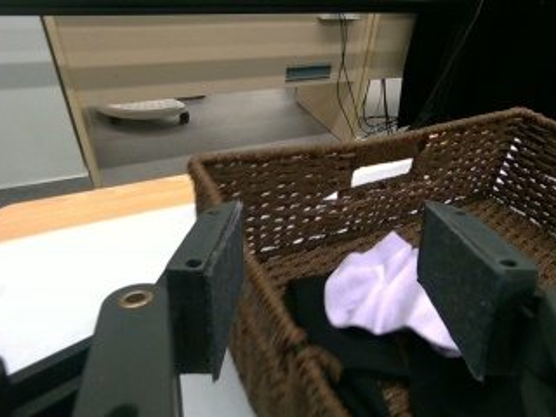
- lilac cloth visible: yes
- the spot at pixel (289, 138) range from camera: 1.95 m
